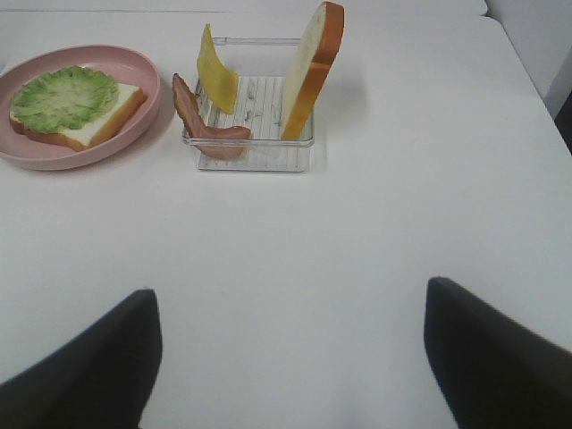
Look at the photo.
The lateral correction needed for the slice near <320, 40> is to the right.
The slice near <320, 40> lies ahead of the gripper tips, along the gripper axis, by 0.344 metres.
